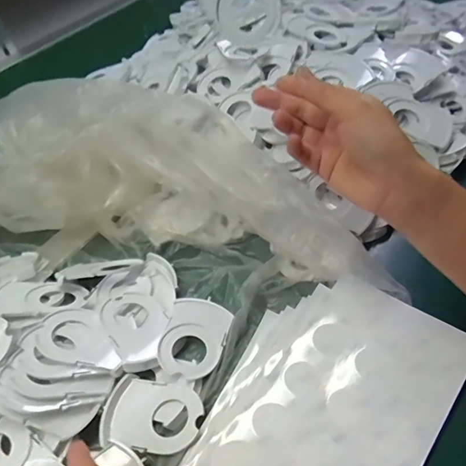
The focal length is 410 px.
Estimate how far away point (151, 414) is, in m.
0.330
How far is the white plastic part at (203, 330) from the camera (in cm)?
36.8
